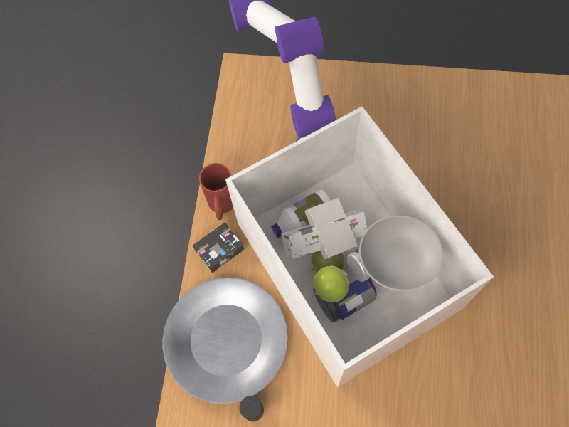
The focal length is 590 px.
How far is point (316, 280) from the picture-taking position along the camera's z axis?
108.1cm

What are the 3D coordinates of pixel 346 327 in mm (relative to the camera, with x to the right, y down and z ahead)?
(125, 228, 1188)

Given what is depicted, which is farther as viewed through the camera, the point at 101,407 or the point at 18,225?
the point at 18,225

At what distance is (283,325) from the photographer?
1176mm

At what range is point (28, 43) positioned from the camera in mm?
2430

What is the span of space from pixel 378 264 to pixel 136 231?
4.002 feet

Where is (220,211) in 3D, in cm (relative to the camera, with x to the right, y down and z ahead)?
(-13.7, -0.4, 126.8)

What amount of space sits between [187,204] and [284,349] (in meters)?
1.061

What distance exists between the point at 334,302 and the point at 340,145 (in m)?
0.328

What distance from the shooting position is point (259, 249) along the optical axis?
1.154 m

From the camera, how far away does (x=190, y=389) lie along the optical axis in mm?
1134

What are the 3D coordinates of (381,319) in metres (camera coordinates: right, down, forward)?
(0.196, 0.215, 1.191)

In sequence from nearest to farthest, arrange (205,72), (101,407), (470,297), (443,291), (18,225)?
(470,297) < (443,291) < (101,407) < (18,225) < (205,72)

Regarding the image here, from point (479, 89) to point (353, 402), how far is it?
78.4 cm

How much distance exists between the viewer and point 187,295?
1208 mm

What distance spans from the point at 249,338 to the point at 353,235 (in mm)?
293

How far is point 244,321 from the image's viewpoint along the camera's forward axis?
3.933 ft

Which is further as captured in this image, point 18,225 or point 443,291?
point 18,225

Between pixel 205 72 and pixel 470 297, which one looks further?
pixel 205 72

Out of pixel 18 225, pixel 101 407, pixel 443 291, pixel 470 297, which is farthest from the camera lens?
pixel 18 225

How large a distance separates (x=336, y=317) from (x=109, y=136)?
4.689 feet

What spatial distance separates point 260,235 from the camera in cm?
104.0

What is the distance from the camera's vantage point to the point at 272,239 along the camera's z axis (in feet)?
4.160
